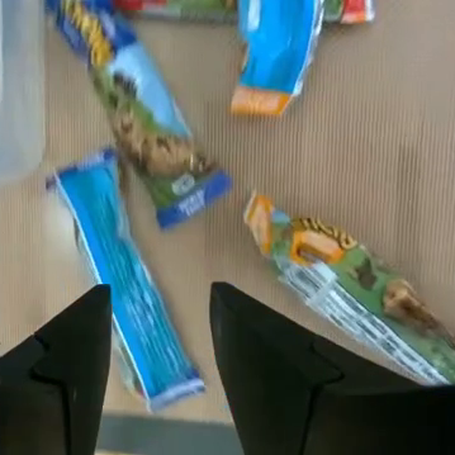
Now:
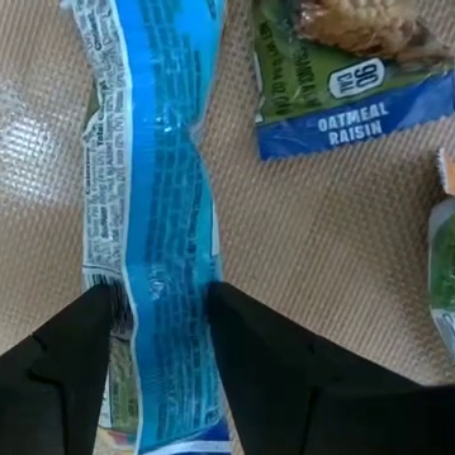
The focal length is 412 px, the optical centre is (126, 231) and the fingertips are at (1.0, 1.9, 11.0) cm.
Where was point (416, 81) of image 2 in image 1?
[208, 178]
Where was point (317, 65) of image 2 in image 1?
[165, 185]
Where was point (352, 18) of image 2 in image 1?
[167, 163]
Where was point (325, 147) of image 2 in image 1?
[187, 217]
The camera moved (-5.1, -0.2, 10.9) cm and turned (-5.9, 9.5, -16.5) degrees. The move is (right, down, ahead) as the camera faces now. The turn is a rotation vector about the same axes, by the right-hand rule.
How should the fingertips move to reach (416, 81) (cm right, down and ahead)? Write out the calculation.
Match in image 1: (208, 178)
Lens distortion: small
Corrected for the turn = (208, 178) rotated by (5.9, -9.5, 16.5) degrees = (158, 152)
Disparity in x = 158 - 416 = -258 px
Pixels from centre = 158 - 126 = 32 px
Depth = (focal length * move right - pixels from centre * move ahead) / disparity = (412 * (-5.1) - 32 * 10.9) / (-258) = (-2101.2 - 348.8) / (-258) = -2450 / (-258) = 9.5 cm
Right of the camera = (x - centre x) * depth / focal length = (416 - 126) * 9.5 / 412 = 6.7 cm
Down from the camera = (y - centre y) * depth / focal length = (81 - 231) * 9.5 / 412 = -3.5 cm
Offset = (right, down, depth) - fingertips = (6.7, -3.5, 9.5) - (1.0, 1.9, 11.0) = (5.7, -5.4, -1.5) cm
Between the fingers? no
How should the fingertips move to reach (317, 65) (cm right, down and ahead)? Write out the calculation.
Match in image 1: (165, 185)
Lens distortion: small
Corrected for the turn = (165, 185) rotated by (5.9, -9.5, 16.5) degrees = (115, 146)
Disparity in x = 115 - 317 = -202 px
Pixels from centre = 115 - 126 = -11 px
Depth = (focal length * move right - pixels from centre * move ahead) / disparity = (412 * (-5.1) - (-11) * 10.9) / (-202) = (-2101.2 - (-119.9)) / (-202) = -1981.3 / (-202) = 9.8 cm
Right of the camera = (x - centre x) * depth / focal length = (317 - 126) * 9.8 / 412 = 4.5 cm
Down from the camera = (y - centre y) * depth / focal length = (65 - 231) * 9.8 / 412 = -3.9 cm
Offset = (right, down, depth) - fingertips = (4.5, -3.9, 9.8) - (1.0, 1.9, 11.0) = (3.5, -5.8, -1.2) cm
Between the fingers? no
